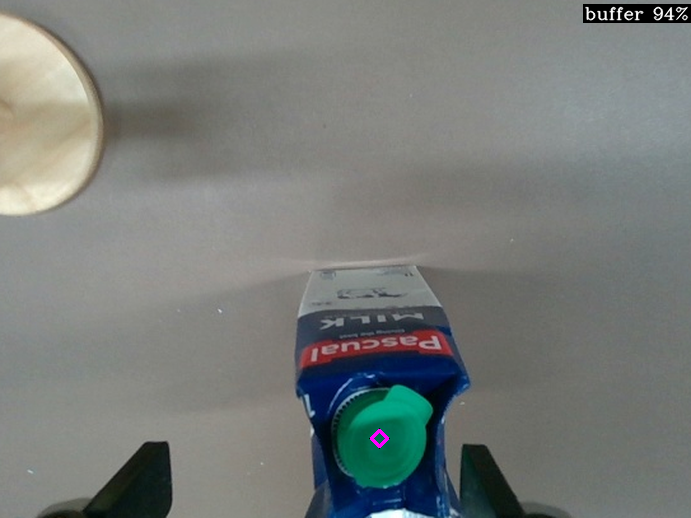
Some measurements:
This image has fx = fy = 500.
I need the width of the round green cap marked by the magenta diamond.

3.2 cm

